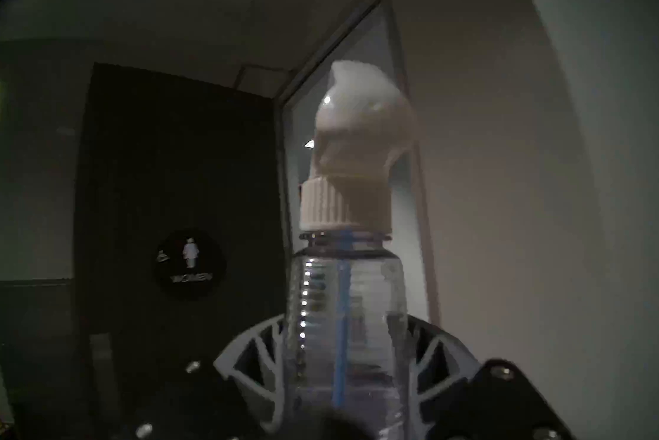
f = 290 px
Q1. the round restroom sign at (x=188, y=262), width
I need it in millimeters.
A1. Around 284 millimeters.

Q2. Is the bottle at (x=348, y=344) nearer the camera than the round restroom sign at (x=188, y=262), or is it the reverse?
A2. The bottle.

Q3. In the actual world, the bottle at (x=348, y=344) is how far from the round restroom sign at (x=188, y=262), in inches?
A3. Around 49.9 inches.

